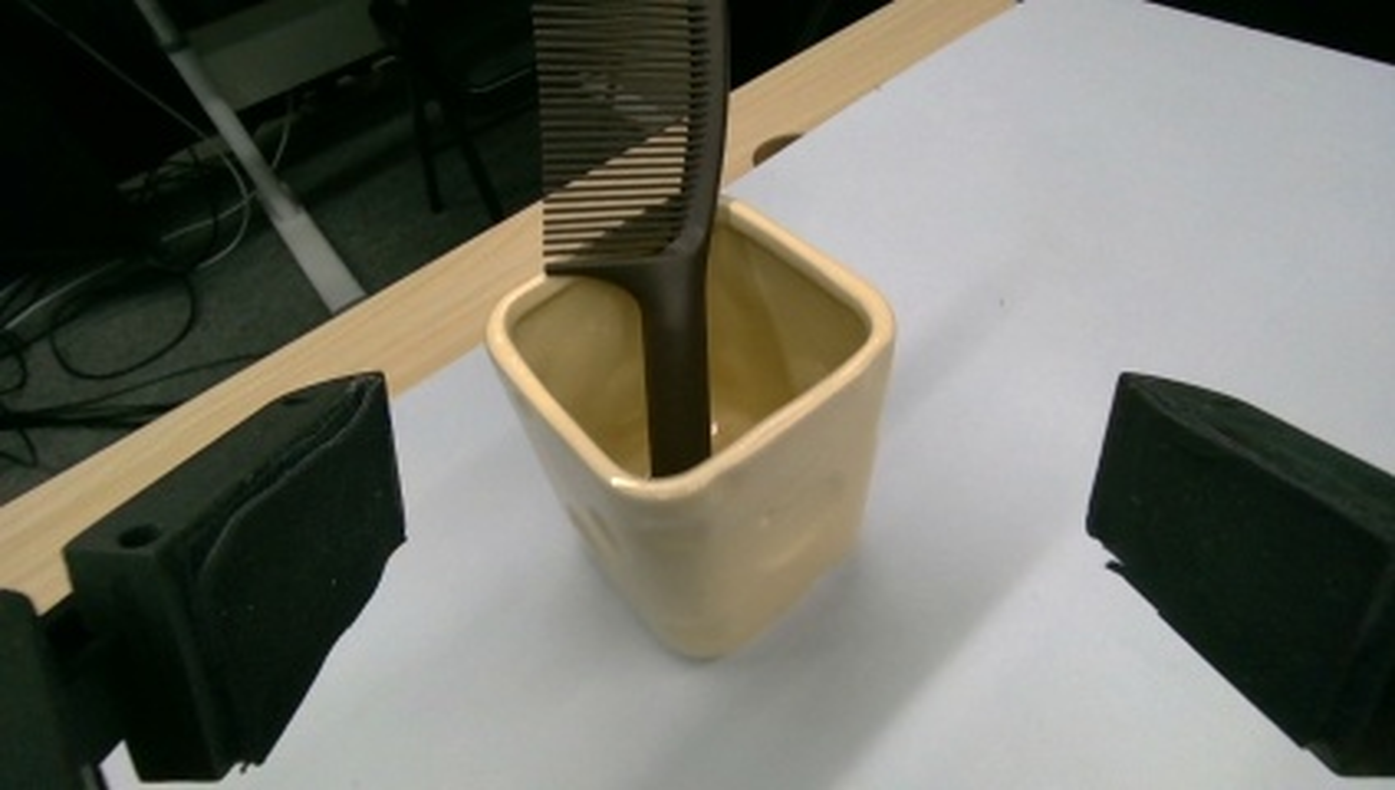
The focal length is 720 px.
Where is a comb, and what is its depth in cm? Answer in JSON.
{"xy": [633, 57], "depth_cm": 17.6}
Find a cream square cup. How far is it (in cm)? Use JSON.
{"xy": [715, 538], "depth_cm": 16.3}
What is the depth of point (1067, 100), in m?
0.404
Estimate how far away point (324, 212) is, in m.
1.509
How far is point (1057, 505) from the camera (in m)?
0.252
